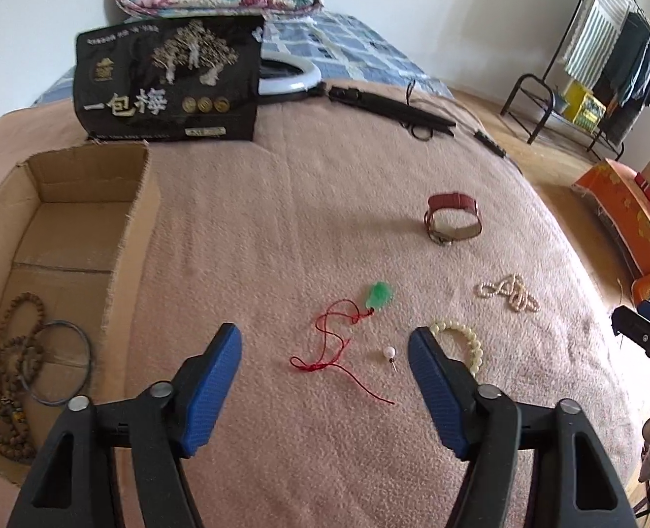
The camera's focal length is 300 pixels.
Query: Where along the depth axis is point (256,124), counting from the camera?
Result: 14.0 inches
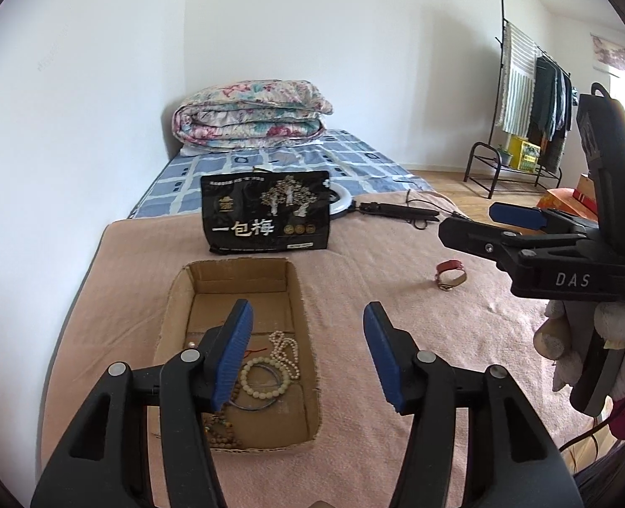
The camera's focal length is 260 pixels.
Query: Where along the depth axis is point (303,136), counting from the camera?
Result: 45.1 inches
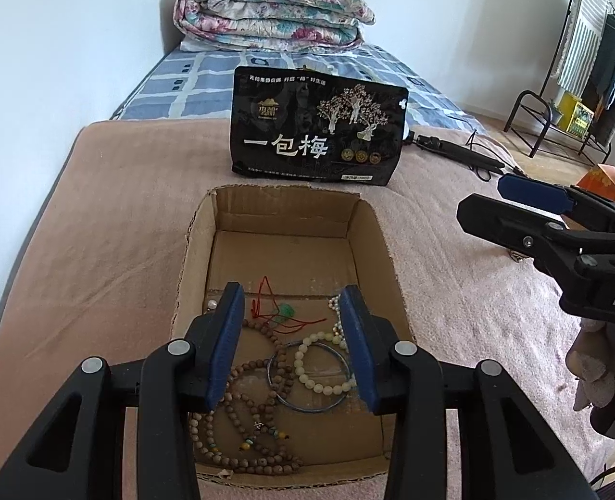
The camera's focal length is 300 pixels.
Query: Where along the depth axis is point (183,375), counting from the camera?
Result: 2.9 inches
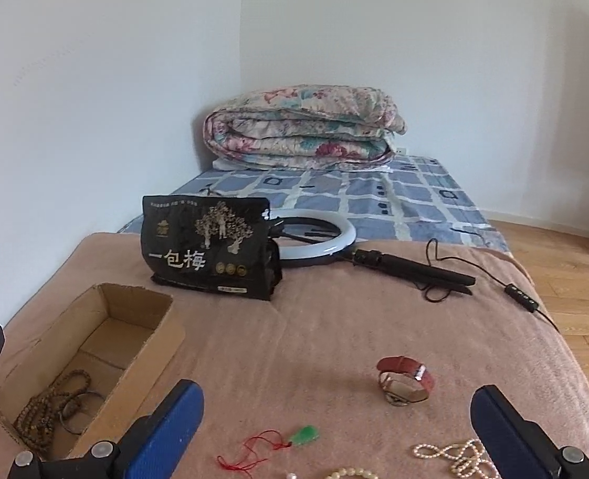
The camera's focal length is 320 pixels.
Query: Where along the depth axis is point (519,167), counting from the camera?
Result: 56.5 inches
